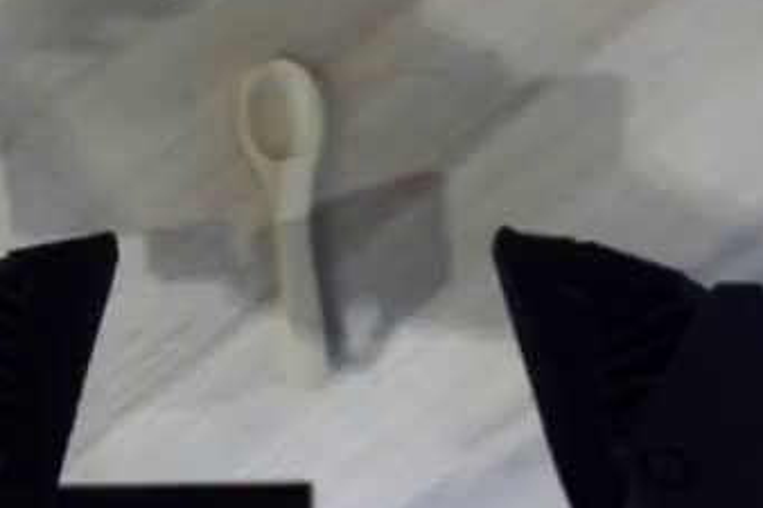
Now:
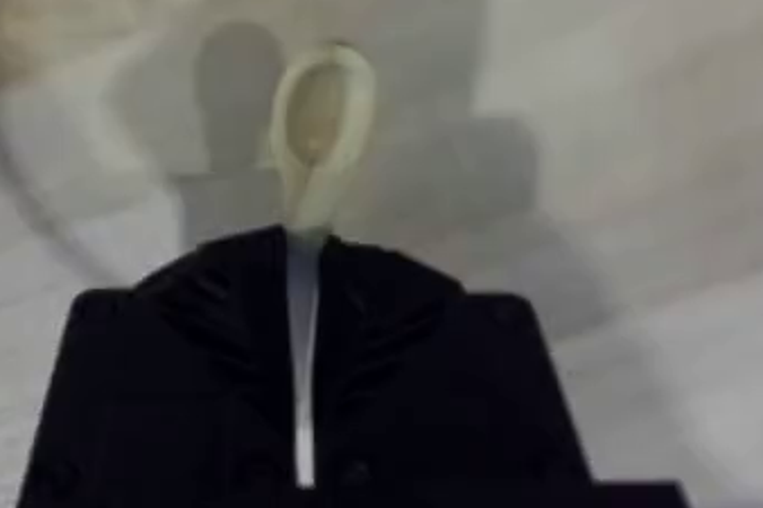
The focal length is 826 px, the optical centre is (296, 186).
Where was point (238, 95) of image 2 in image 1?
out of view
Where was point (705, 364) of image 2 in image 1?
[664, 92]
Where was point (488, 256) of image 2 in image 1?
[389, 63]
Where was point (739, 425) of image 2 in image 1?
[723, 142]
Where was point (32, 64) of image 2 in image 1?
out of view
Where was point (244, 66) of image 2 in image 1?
out of view
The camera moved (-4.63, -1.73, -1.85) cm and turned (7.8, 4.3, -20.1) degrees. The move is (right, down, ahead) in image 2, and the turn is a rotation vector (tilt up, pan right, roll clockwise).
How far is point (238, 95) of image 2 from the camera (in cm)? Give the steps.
Same point in image 1: out of view, so can't triangulate
Depth: about 24.4 cm
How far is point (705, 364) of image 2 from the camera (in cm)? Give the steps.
Same point in image 1: (664, 92)
Lens distortion: small
With the camera's turn undone = (664, 92) rotated by (-7.8, -4.3, 20.1) degrees = (585, 322)
Shift in x = 585 - 705 = -120 px
Pixels from centre = 585 - 296 = 289 px
Depth = (focal length * move right - pixels from centre * move ahead) / shift = (826 * (-4.63) - 289 * (-1.85)) / (-120) = (-3824.38 - (-534.65)) / (-120) = -3289.73 / (-120) = 27.4 cm
